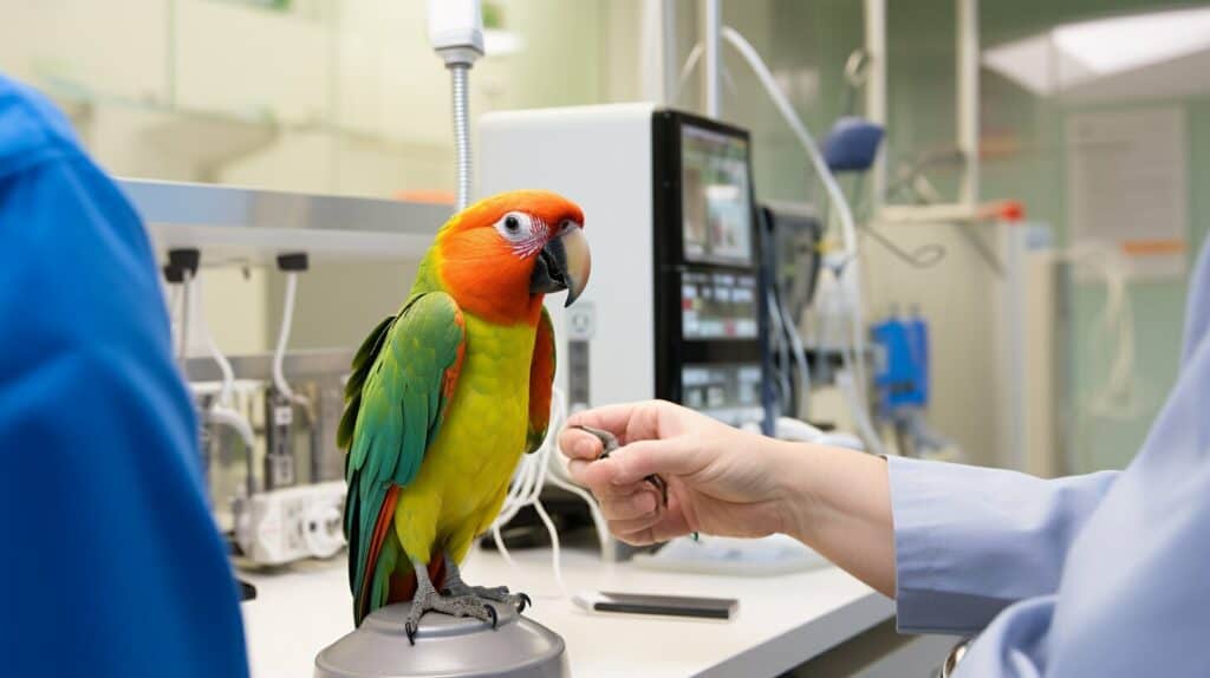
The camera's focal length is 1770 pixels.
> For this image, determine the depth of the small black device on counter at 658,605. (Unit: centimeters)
104.4
